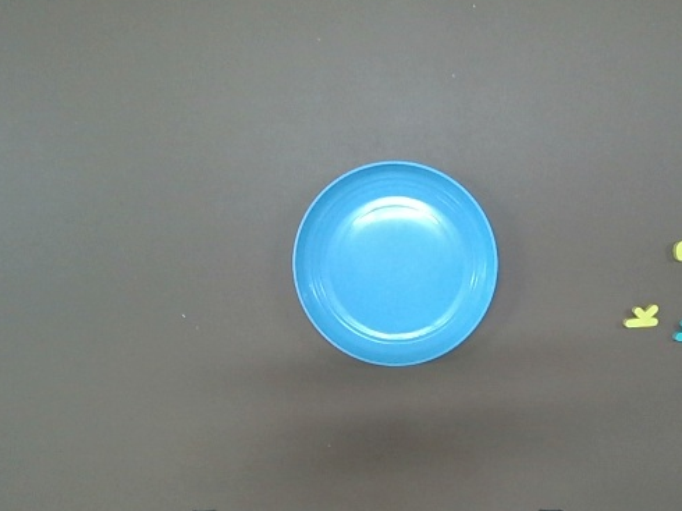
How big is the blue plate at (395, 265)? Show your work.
True size ≈ 19.5 cm
Edge pixels: (292, 263), (496, 263)
Size in the image = 496 - 292 = 204 px
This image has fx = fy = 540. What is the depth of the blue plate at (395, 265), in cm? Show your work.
Distance from the camera = focal length * true size / size in the image = 540 * 19.5 / 204 = 51.6 cm
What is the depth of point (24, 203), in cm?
53.0
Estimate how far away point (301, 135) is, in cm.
52.3
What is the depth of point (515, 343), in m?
0.56
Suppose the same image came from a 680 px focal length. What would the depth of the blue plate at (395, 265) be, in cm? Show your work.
Distance from the camera = focal length * true size / size in the image = 680 * 19.5 / 204 = 65.0 cm
